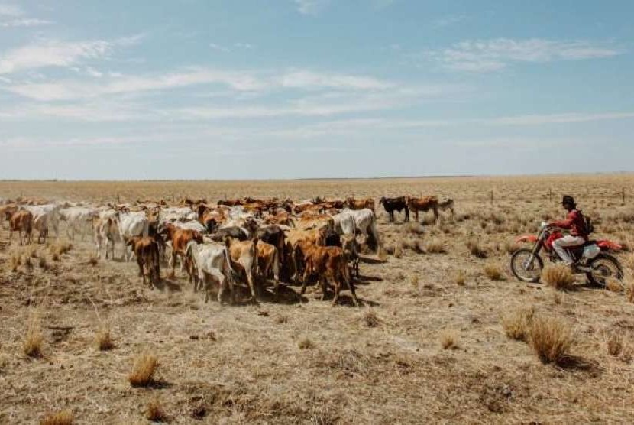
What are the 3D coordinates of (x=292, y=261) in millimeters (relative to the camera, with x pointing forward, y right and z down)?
(13609, -701, 1369)

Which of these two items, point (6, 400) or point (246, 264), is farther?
point (246, 264)

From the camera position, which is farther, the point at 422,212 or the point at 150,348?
the point at 422,212

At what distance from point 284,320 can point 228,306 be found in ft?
5.49

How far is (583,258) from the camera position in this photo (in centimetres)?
1197

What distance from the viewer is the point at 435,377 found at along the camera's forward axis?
23.1ft

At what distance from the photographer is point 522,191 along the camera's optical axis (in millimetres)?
59844

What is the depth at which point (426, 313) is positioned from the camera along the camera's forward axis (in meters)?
10.2

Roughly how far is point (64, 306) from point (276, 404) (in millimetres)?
6779

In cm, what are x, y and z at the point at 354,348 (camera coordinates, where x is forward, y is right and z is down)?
(814, 63, 229)

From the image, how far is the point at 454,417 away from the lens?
6.00 meters

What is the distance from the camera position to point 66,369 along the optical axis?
24.0 feet

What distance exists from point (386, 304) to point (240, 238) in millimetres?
5219

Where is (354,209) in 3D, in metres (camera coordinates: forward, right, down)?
(27.44, 2.11, -0.20)

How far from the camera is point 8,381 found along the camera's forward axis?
22.6 ft

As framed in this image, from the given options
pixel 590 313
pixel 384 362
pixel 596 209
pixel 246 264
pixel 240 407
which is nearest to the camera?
pixel 240 407

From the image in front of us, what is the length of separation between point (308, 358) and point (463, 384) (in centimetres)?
239

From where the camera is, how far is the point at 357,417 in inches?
236

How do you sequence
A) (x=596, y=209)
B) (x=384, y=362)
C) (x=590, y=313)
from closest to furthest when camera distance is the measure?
(x=384, y=362)
(x=590, y=313)
(x=596, y=209)

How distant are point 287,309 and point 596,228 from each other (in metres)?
18.4

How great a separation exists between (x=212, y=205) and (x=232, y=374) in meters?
20.5

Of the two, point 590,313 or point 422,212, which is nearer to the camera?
point 590,313

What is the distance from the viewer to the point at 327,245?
44.7 ft
